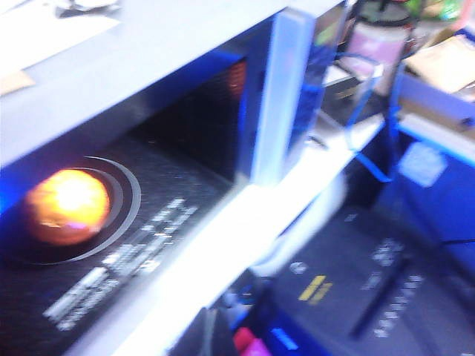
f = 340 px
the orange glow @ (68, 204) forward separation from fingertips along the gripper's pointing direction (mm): 216
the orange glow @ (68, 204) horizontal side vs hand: left
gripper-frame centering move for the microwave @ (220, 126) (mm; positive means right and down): (-22, 58)
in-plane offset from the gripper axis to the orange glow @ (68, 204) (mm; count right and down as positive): (-167, 106)
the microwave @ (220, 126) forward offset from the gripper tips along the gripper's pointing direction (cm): 31
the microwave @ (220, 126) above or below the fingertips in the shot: above
